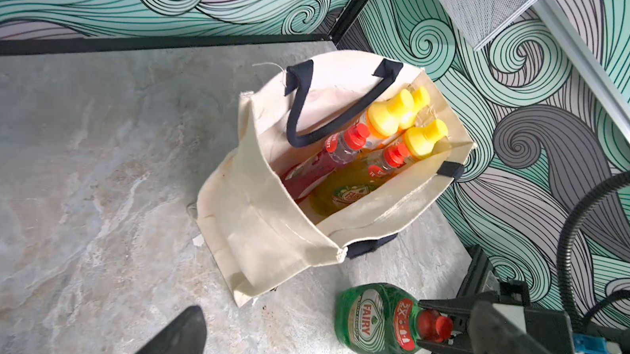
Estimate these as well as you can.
To slide the dark green Fairy bottle at (374,321) until it touches the canvas tote at (257,214), which way, left or right, must the dark green Fairy bottle at (374,321) be pushed as seen in the image?
Answer: left
In a mirror-image copy of the picture, is the dark green Fairy bottle at (374,321) farther right than the canvas tote at (257,214)?
Answer: no
